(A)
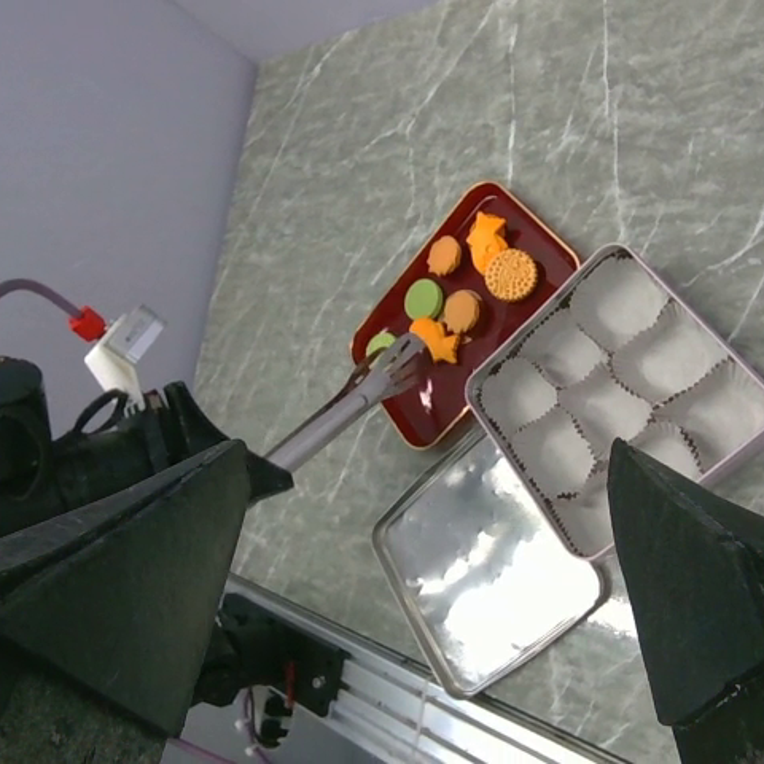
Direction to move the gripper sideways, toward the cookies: right.
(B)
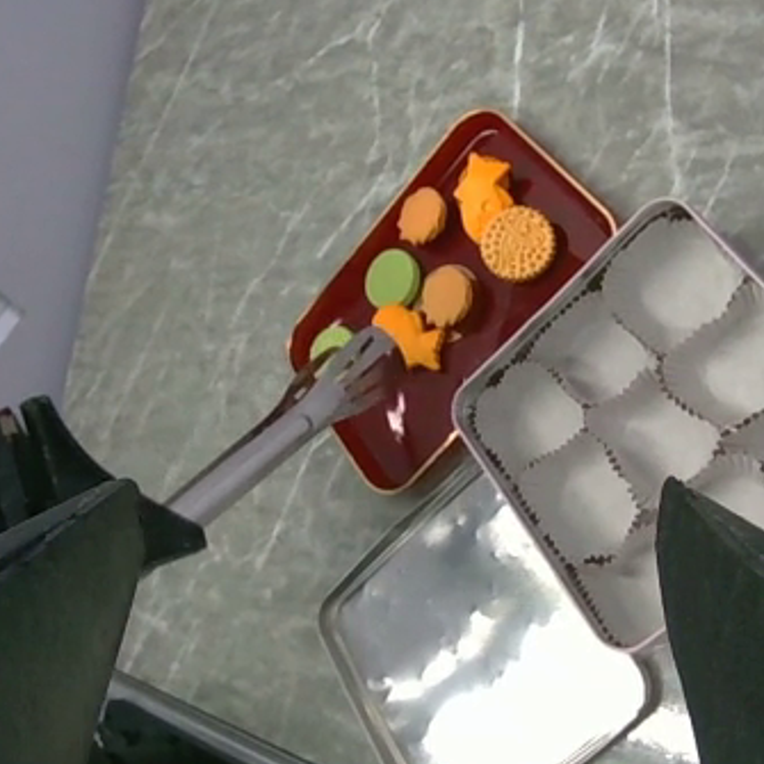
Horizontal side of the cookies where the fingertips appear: left
